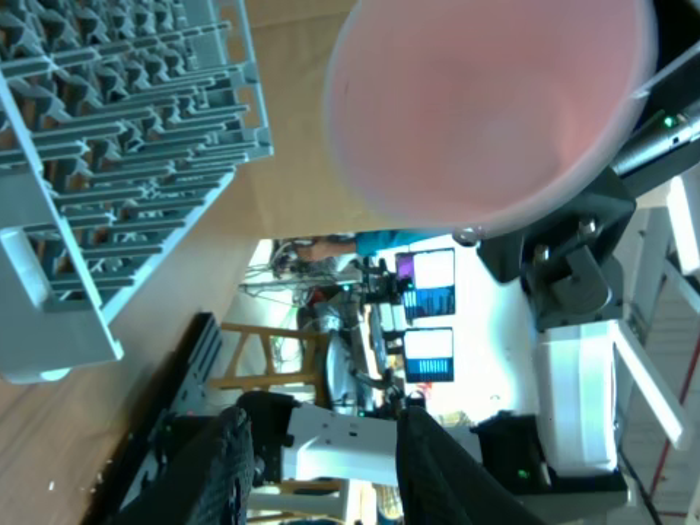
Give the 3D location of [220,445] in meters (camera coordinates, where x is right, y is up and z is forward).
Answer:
(-0.022, -0.031, 0.079)

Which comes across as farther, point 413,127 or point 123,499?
point 123,499

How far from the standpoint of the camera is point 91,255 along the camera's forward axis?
1.378 feet

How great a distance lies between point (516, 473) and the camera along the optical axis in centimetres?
44.7

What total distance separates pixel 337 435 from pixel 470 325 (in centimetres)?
311.1

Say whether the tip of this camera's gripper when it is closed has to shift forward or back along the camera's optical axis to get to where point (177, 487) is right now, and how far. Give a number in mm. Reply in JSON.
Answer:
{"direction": "back", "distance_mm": 32}

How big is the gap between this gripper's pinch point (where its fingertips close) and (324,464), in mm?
409

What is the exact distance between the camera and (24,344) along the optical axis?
319 millimetres

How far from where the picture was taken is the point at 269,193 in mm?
955

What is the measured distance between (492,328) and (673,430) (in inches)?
54.23

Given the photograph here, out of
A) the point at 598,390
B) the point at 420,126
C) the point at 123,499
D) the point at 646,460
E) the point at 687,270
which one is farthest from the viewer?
the point at 646,460

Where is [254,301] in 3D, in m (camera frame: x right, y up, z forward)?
(-0.649, -0.261, 3.170)

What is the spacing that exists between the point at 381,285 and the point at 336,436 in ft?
9.392

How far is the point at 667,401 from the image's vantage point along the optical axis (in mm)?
3330

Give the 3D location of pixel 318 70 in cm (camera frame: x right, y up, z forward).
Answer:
(-5.6, 33.4, 82.1)

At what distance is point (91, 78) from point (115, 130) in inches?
4.66

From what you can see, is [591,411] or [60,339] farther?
[591,411]

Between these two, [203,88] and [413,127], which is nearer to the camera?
[413,127]

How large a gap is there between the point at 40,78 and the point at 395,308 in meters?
3.086

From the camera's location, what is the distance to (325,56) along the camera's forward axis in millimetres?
809

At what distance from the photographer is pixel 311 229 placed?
0.992m

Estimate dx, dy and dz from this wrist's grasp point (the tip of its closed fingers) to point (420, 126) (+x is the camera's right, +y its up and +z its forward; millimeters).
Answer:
(43, 104, 151)

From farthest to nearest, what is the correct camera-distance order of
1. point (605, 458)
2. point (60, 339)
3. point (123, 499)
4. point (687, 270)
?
1. point (687, 270)
2. point (123, 499)
3. point (605, 458)
4. point (60, 339)

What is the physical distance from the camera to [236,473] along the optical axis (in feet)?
0.305

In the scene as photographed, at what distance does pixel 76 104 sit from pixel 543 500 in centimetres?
55.2

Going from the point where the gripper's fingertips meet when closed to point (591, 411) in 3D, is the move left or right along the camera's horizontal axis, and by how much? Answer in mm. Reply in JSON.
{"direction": "right", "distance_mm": 200}

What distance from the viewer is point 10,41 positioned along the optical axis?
1.130ft
